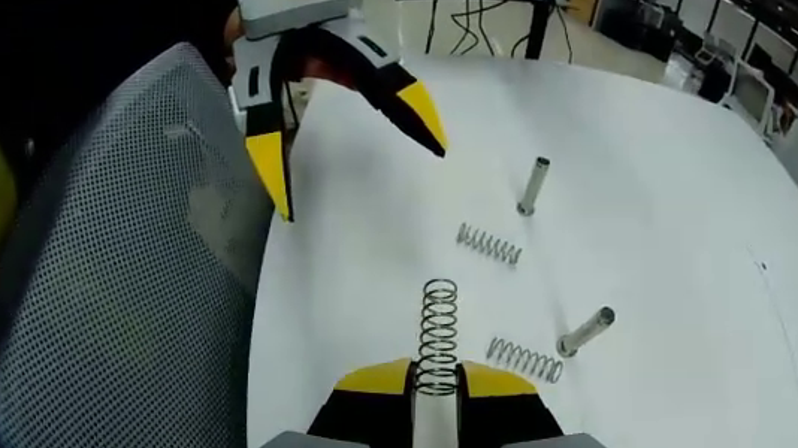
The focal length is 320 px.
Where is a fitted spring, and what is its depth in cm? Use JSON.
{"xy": [471, 238], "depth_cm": 25.4}
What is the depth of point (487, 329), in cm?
20.8
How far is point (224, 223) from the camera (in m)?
0.227
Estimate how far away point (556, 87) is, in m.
0.448
